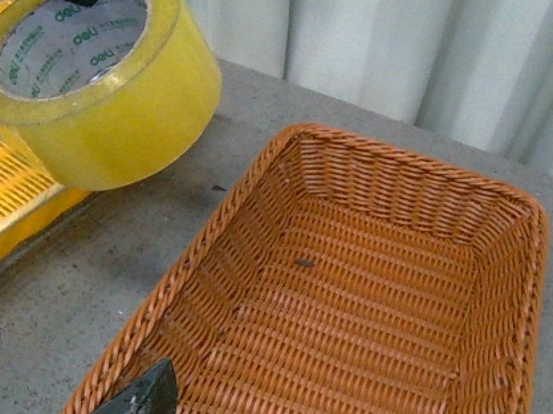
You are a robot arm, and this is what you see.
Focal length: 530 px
Prompt: What's the approach distance from the fingertips to the empty basket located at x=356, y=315?
Response: About 0.254 m.

Prompt: remaining fingertip advance to the tape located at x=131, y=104?
Response: The tape is 0.154 m ahead.

Prompt: Give me the side offset to the tape, measured from the fingertips.
Response: Maybe 0.100 m left.

